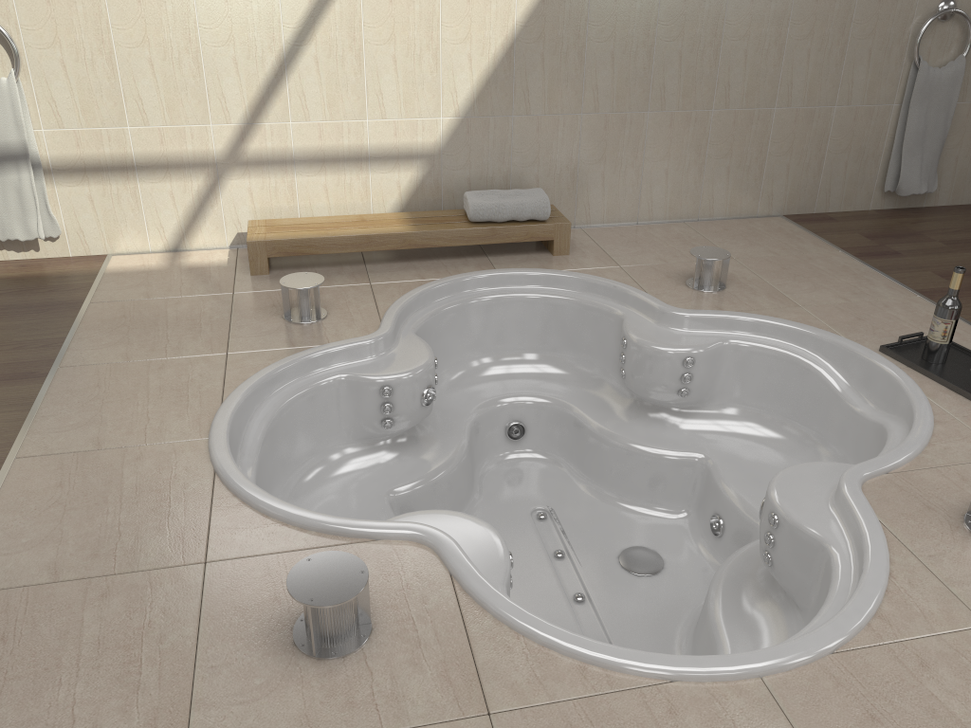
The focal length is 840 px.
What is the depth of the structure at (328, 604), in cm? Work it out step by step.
Endpoints: (328, 551), (328, 658)
Real size ~ 20.1 cm
Size in pixels = 658 - 551 = 107 px
Depth = focal length * real size / size in pixels = 840 * 20.1 / 107 = 157.8 cm
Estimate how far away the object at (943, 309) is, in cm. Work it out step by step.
Endpoints: (962, 266), (931, 363)
Real size ~ 31.3 cm
Size in pixels = sqrt((962 - 931)**2 + (363 - 266)**2) = 102 px
Depth = focal length * real size / size in pixels = 840 * 31.3 / 102 = 257.8 cm
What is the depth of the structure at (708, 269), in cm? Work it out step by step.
Endpoints: (708, 246), (708, 292)
Real size ~ 17.4 cm
Size in pixels = 292 - 246 = 46 px
Depth = focal length * real size / size in pixels = 840 * 17.4 / 46 = 317.7 cm
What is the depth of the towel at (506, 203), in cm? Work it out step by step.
Endpoints: (463, 206), (550, 204)
Real size ~ 35.9 cm
Size in pixels = sqrt((550 - 463)**2 + (206 - 204)**2) = 87 px
Depth = focal length * real size / size in pixels = 840 * 35.9 / 87 = 346.6 cm
